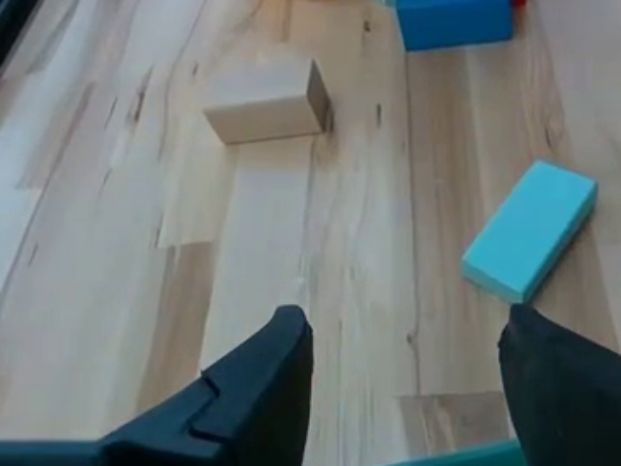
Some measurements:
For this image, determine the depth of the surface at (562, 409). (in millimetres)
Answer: 77
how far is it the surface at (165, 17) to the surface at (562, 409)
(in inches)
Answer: 16.3
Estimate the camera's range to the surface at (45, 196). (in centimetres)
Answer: 34.9
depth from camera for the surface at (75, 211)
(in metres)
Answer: 0.332
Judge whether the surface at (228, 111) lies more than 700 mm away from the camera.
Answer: no
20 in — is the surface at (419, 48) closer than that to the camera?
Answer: yes
